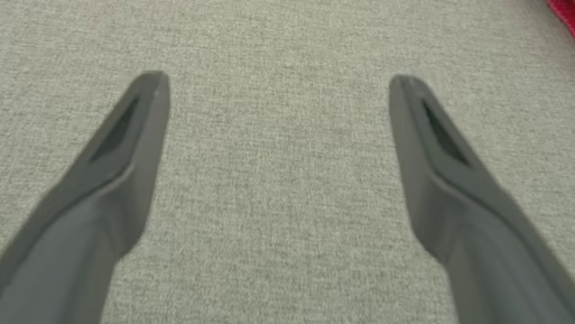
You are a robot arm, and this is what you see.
Input: What's the depth to pixel <387, 15> (metres)? Tell me briefly.
Output: 0.300 m or so.
Input: Depth of pixel <234, 6> from the viewer (metres)? Tell me briefly.
Output: Somewhere near 0.288 m.
Input: Camera-to-pixel <364, 205> range (metres)? Tell me briefly.
Output: 0.221 m, roughly.
Input: the depth at pixel <530, 303> (metres)? Answer in a sentence.
Output: I'd estimate 0.068 m.
Input: Which of pixel <99, 159> or pixel <154, 1> is the shorter distance from the camera? Answer in a sentence.
Output: It's pixel <99, 159>.
